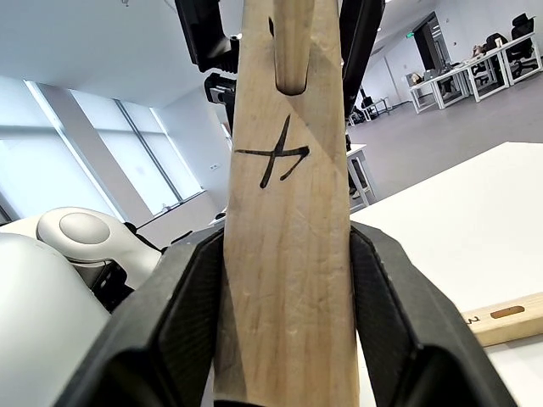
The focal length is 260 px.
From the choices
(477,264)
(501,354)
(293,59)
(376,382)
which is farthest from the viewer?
(477,264)

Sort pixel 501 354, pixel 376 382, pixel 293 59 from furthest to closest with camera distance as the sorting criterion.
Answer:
pixel 501 354
pixel 293 59
pixel 376 382

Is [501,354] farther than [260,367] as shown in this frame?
Yes

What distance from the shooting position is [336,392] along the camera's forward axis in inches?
2.88

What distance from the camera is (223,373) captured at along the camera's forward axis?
7.6 centimetres

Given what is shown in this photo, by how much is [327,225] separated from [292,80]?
0.179 feet

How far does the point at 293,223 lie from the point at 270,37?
0.07m

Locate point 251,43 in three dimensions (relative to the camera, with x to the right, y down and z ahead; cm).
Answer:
(-1.1, -6.9, 10.3)

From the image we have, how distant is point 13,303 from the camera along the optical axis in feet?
0.60

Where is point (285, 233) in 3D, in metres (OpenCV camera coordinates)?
(0.002, 0.006, 0.085)

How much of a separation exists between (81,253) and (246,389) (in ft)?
0.87

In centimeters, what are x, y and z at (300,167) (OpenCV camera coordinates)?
(0.7, -1.7, 9.0)

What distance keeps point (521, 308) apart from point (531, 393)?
3.27 inches

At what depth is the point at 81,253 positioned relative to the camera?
0.26 meters

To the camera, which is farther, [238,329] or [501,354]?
[501,354]

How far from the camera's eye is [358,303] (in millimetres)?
79

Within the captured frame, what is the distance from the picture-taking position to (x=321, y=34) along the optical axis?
10.2cm

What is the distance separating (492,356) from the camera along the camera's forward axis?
9.97 inches

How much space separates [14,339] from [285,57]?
0.25m

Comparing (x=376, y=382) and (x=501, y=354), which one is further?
(x=501, y=354)

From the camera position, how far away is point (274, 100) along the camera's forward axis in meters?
0.10

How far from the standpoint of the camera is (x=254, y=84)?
0.10 m
